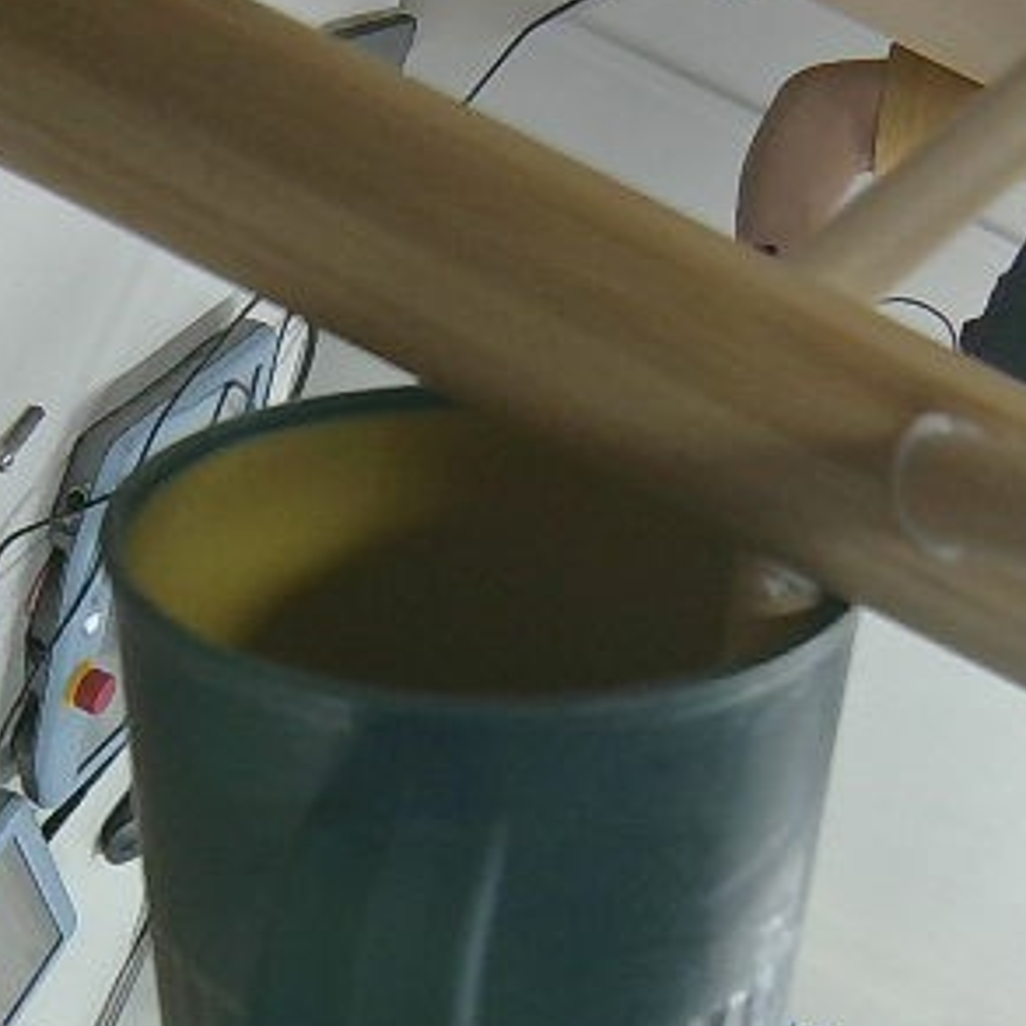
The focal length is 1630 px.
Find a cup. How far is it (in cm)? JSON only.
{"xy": [481, 779], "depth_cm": 13.6}
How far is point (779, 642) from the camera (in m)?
0.15
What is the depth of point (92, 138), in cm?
14.9
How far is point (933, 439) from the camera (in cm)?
14.2
